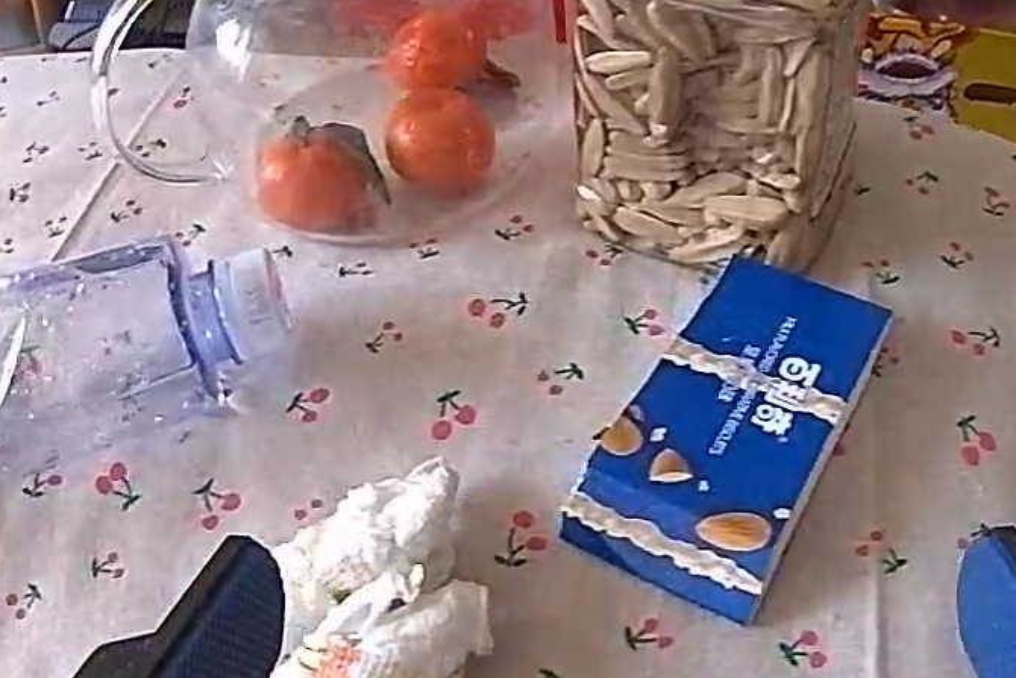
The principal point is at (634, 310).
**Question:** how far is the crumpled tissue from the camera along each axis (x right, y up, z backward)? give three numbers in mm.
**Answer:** (-59, -84, -201)

